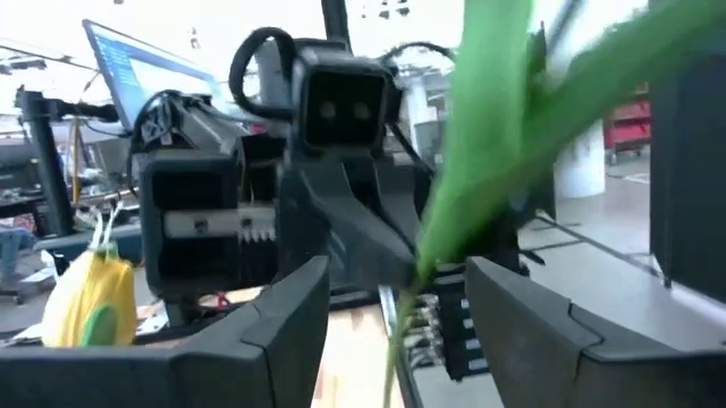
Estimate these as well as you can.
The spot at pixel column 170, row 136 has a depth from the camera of 42.6 cm.
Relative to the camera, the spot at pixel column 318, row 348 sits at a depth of 8.9 cm.
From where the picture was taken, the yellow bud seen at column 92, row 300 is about 16.1 cm away.
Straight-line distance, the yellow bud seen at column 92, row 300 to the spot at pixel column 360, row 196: 13.1 cm.
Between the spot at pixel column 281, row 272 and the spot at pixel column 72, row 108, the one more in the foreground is the spot at pixel column 281, row 272.
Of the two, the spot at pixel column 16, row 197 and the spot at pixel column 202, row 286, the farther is the spot at pixel column 16, row 197.
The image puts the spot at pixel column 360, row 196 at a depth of 19.3 cm.
